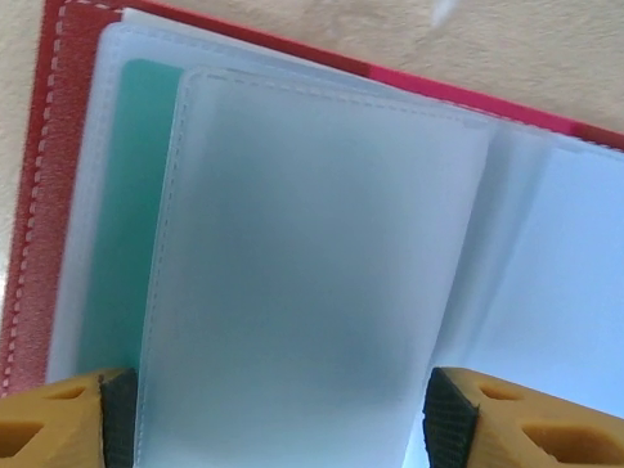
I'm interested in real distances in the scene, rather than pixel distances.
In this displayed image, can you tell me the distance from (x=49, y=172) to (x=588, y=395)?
4.92 inches

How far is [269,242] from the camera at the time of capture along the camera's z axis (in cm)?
9.3

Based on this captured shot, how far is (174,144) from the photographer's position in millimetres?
88

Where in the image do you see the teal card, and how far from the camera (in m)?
(122, 215), 0.092 m

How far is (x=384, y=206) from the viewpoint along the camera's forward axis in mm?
95

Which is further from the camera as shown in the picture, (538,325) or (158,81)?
(538,325)

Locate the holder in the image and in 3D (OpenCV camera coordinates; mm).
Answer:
(31,201), at (-55, -6, 95)

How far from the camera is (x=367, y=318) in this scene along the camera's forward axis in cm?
10.1

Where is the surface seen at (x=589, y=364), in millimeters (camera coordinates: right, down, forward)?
(61, 29, 117)

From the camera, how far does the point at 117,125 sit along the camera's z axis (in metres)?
0.09

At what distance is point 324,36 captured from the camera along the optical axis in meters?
0.10

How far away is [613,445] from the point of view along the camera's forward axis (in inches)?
2.73

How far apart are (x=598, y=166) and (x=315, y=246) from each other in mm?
59

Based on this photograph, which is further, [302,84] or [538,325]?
[538,325]

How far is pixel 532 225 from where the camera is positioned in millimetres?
104

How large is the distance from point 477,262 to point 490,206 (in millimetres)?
12

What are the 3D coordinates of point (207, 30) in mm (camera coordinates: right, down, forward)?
(-19, -38, 91)

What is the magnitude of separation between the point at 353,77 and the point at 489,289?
5.1 cm
